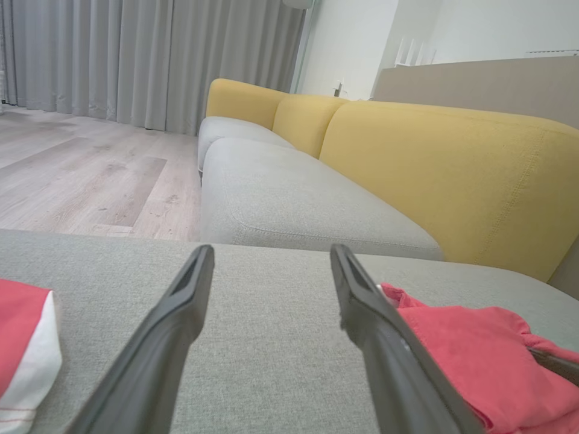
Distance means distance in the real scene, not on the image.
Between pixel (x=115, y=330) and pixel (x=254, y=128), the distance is 6.7 feet.
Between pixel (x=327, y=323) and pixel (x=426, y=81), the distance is 4.9 feet.
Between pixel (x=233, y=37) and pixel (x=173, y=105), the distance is 3.2 feet.
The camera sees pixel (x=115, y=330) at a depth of 0.7 feet.
